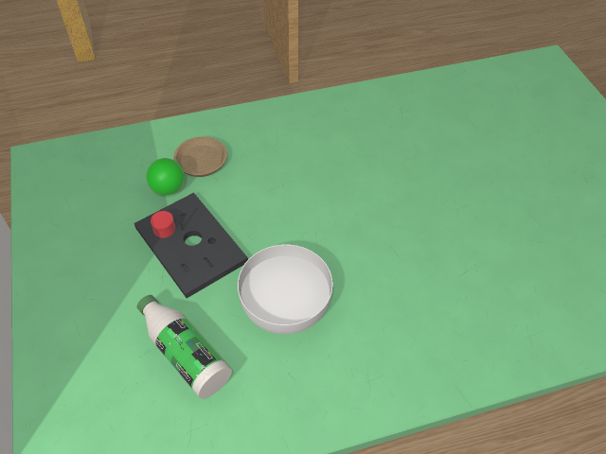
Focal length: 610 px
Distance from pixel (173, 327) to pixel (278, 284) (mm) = 189 mm
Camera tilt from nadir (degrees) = 37 deg
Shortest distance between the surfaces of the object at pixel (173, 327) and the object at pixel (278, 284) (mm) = 77 mm
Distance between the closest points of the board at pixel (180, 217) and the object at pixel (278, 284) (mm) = 16 mm
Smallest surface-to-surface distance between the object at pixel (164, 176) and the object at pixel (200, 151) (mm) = 9 mm
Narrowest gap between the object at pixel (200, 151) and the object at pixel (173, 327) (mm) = 269 mm
